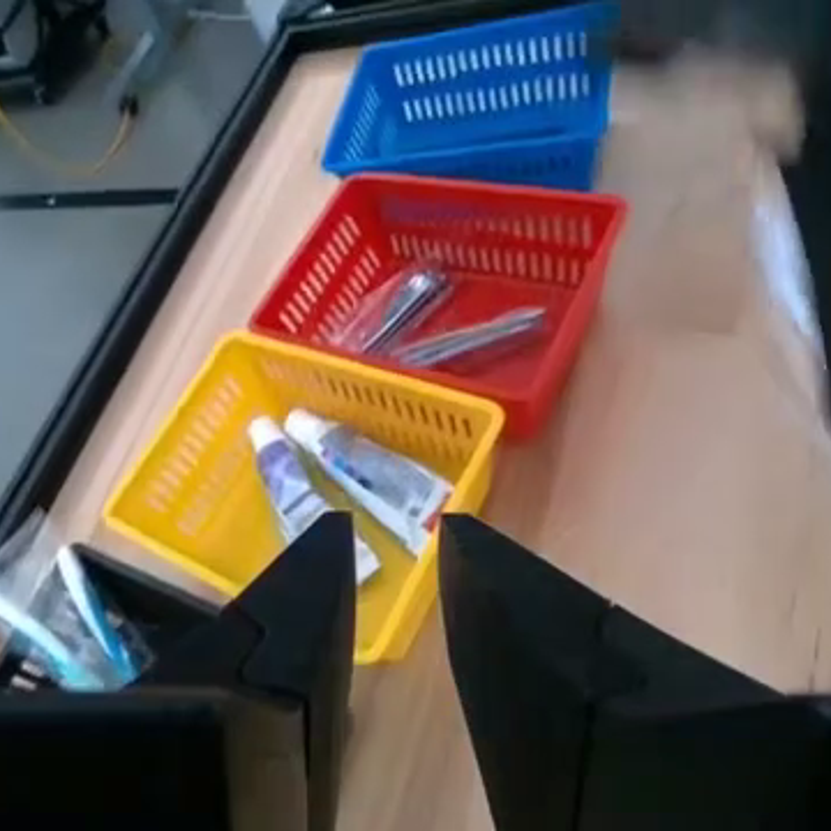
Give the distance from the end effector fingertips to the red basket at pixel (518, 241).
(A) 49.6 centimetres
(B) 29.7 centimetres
B
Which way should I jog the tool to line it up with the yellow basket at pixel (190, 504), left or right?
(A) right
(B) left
B
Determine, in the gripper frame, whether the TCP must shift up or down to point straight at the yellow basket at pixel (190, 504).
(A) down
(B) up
A
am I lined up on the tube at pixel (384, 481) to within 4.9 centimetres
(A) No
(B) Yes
A
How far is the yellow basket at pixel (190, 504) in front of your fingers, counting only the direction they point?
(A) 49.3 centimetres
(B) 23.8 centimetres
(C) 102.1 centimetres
B
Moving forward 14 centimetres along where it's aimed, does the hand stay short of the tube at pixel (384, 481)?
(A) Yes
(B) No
A
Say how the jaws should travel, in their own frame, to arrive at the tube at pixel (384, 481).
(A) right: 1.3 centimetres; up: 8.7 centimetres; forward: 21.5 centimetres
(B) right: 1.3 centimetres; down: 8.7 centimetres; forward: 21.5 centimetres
B
